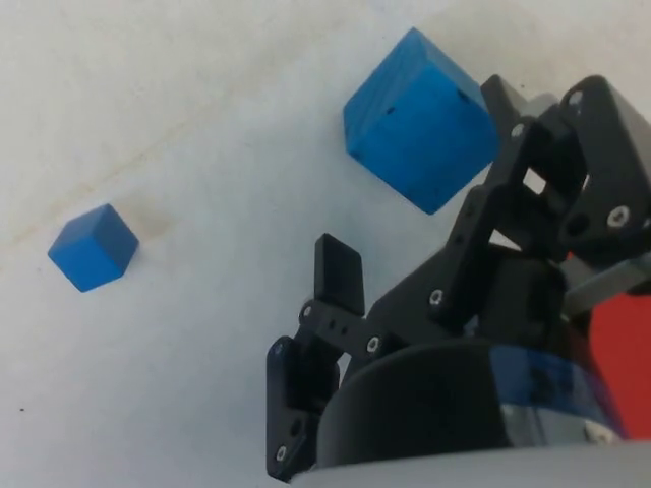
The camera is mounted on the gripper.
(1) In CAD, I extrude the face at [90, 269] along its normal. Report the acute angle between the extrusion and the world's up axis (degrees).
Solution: 1
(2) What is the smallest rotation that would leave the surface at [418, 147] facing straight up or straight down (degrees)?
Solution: 5
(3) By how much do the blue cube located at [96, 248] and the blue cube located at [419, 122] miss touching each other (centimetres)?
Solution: 13.2
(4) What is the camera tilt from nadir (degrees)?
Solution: 34
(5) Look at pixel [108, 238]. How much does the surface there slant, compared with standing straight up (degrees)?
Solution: 0
